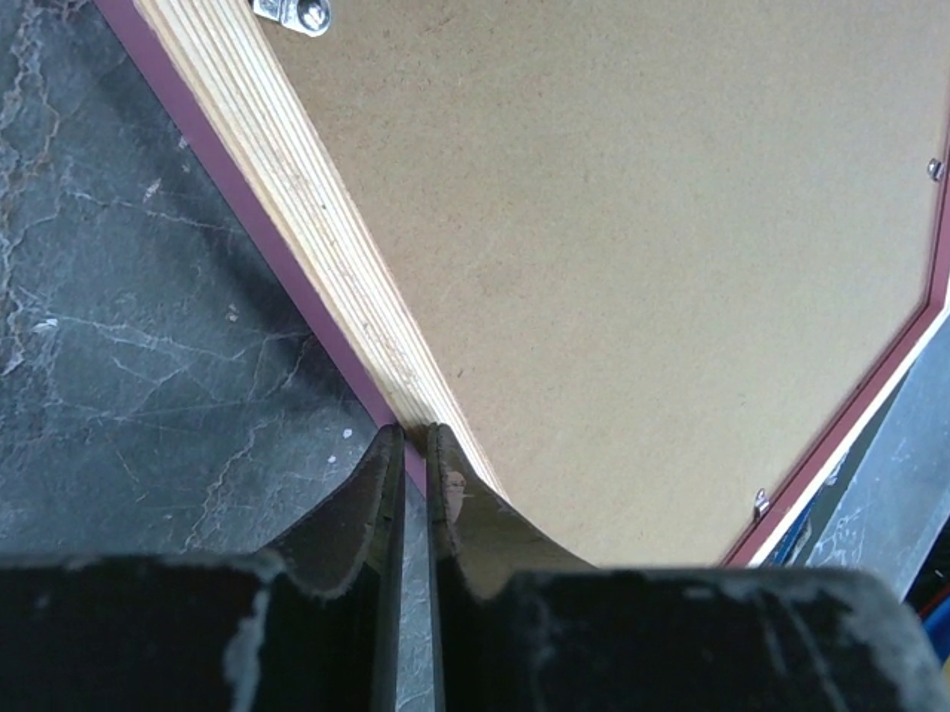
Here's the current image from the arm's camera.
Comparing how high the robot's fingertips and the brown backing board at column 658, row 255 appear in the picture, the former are lower.
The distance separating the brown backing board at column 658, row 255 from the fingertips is 4.4 inches.
